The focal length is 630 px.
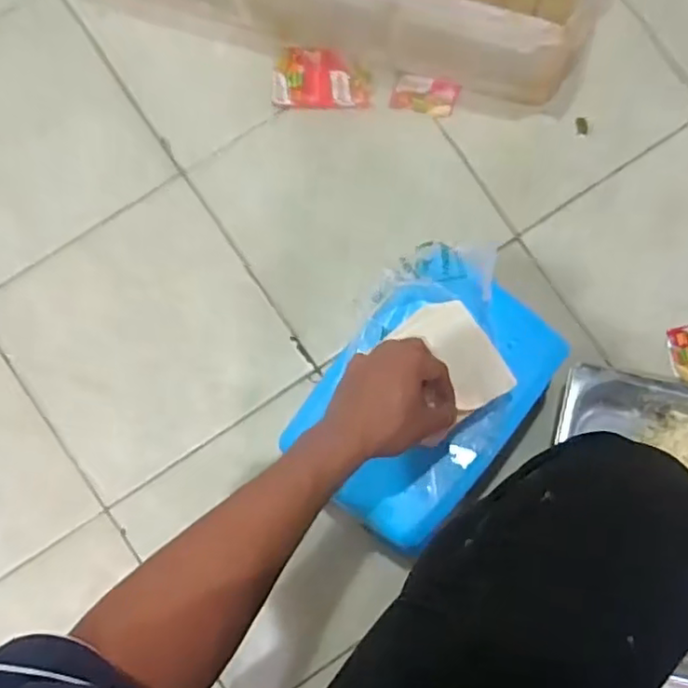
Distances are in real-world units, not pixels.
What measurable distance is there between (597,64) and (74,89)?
2.201 ft

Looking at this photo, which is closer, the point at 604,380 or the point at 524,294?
the point at 604,380

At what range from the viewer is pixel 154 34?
956 mm

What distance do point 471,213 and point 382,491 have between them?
0.404m

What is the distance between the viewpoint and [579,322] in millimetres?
781

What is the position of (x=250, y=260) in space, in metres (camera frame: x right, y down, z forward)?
(-0.109, -0.093, 0.845)

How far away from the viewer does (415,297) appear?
2.101 feet

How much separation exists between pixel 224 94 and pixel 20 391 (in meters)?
0.461

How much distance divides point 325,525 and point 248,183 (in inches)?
17.20

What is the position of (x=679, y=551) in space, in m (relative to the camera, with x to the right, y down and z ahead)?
(0.187, 0.115, 0.315)

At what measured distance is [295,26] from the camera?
0.919 metres

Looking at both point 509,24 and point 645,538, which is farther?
point 509,24

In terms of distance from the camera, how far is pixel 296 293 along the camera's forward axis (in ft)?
2.706

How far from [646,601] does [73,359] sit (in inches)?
29.34

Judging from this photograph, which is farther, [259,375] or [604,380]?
[259,375]

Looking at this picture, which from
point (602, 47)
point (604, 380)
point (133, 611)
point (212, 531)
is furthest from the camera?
point (602, 47)

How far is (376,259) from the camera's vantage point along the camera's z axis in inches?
32.10

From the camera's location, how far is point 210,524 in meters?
0.414

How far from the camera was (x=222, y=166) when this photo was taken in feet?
2.883

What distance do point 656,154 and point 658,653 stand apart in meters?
0.719

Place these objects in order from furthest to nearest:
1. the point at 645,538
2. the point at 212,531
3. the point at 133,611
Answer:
the point at 212,531 > the point at 133,611 > the point at 645,538

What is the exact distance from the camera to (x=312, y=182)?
0.856 metres

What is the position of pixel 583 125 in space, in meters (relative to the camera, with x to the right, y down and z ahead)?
(0.315, -0.273, 0.858)
